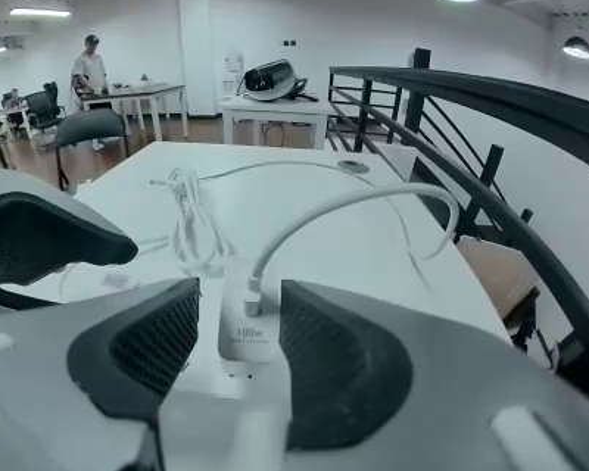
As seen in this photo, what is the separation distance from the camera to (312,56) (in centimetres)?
279.0

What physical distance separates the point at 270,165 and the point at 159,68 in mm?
4182

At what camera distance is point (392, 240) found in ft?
0.957

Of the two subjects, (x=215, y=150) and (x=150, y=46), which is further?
(x=150, y=46)

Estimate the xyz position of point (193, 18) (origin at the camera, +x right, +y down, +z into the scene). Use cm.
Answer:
(-143.4, -332.6, 213.1)

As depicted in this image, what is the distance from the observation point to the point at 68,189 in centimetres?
78.2

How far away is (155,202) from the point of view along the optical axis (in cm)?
28.9

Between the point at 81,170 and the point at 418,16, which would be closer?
the point at 81,170

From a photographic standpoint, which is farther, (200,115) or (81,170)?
(200,115)

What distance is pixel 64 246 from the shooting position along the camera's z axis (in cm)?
9.3

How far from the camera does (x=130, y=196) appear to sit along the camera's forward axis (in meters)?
0.290

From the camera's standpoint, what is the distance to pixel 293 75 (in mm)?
1008

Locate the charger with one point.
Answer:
(246, 337)

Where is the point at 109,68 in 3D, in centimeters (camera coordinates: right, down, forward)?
(-349.4, -307.6, 249.4)

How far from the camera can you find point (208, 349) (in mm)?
145

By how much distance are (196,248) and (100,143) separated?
346.6 centimetres

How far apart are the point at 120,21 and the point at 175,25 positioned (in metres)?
1.260

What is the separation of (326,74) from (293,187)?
360.0 cm
